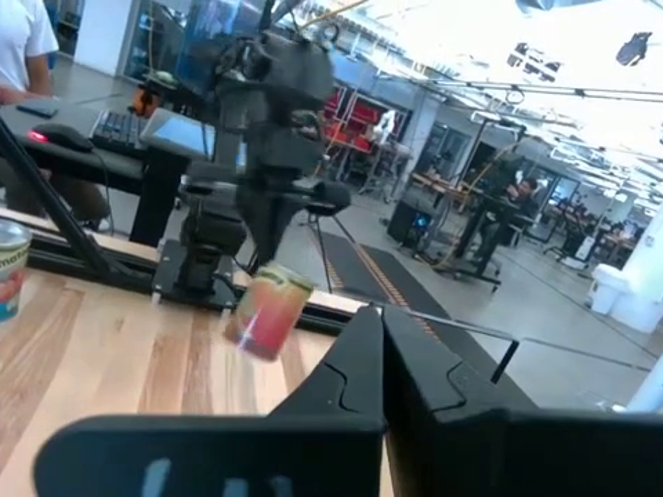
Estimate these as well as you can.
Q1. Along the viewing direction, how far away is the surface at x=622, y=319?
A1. Roughly 504.0 cm.

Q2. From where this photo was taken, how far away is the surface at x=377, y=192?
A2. Approximately 560.4 cm.

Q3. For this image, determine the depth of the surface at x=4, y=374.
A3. It's about 43.7 cm away.

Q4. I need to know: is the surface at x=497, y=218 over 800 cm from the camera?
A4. No.

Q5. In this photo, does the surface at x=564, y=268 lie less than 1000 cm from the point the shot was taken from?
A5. Yes.

